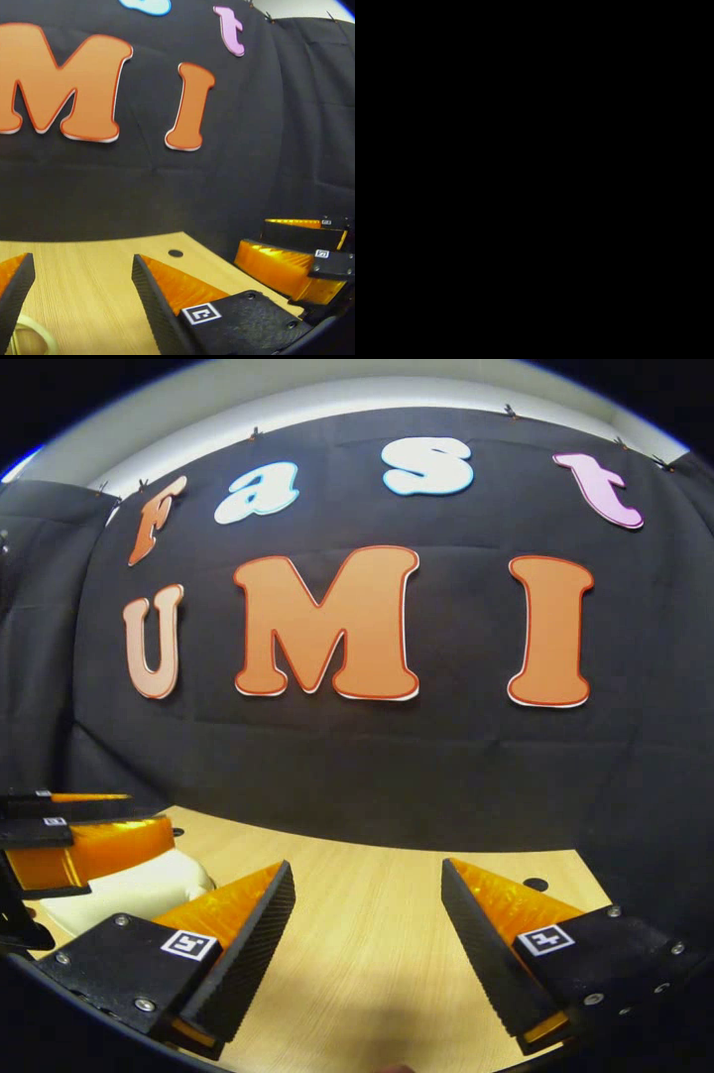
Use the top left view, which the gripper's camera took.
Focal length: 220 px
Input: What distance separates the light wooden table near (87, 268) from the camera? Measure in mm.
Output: around 559 millimetres
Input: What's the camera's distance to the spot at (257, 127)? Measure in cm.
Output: around 96.7 centimetres
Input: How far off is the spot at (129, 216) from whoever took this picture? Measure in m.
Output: around 0.738 metres
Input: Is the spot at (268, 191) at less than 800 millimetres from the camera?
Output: no
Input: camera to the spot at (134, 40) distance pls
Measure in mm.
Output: around 516 millimetres
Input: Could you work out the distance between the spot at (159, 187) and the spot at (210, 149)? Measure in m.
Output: around 0.266 metres
